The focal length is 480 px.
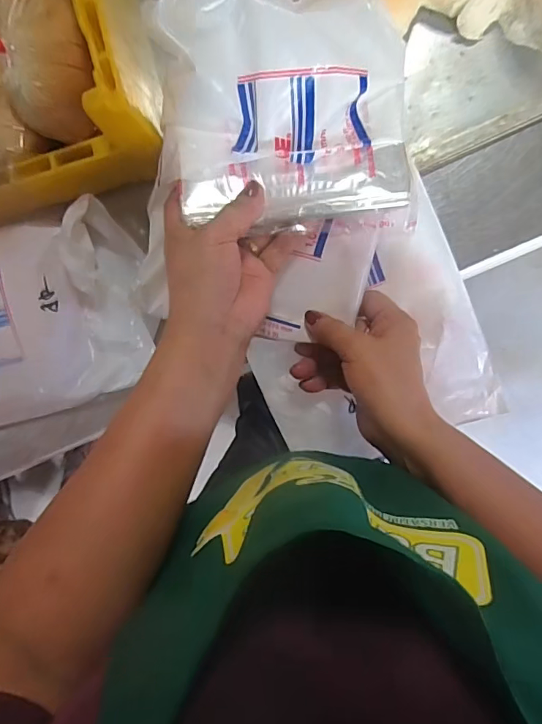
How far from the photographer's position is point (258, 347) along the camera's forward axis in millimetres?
408

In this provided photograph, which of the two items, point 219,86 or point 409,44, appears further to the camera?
point 409,44

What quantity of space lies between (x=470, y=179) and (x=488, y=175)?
14mm

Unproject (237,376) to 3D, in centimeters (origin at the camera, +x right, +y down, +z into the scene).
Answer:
(-2.2, 1.0, 31.4)

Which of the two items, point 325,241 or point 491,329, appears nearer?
point 325,241

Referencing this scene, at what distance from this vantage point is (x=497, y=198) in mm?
396

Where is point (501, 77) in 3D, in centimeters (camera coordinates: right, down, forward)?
(18.2, -22.4, 38.7)

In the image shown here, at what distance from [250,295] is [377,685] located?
0.744 feet

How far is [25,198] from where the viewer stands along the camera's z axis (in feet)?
1.24

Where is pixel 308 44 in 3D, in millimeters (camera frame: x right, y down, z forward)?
(24, -207, 320)

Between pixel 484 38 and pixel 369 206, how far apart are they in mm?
182

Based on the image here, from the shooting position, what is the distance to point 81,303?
1.387ft

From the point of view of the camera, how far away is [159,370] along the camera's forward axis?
0.29 m

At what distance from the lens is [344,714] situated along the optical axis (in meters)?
0.16

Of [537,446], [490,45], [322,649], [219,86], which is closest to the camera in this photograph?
[322,649]

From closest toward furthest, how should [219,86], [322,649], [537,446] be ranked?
[322,649], [219,86], [537,446]

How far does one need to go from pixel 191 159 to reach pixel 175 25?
0.257 feet

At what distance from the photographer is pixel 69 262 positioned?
0.40 meters

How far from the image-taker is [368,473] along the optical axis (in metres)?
0.31

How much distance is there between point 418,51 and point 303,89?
5.13 inches

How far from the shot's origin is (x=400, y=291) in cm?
38.6

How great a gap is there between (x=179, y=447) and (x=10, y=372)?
0.20 metres

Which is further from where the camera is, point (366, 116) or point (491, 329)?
point (491, 329)
